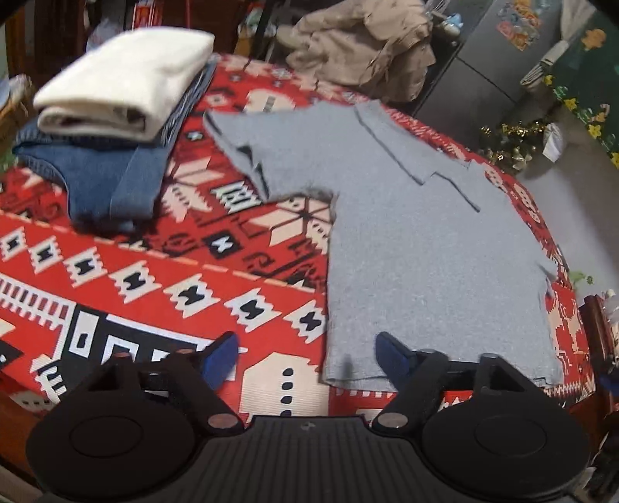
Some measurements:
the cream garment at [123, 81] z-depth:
0.175 meters
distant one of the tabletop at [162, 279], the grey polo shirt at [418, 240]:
the grey polo shirt
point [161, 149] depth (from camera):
0.217 meters
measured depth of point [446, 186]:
0.393 meters
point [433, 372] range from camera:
0.085 meters
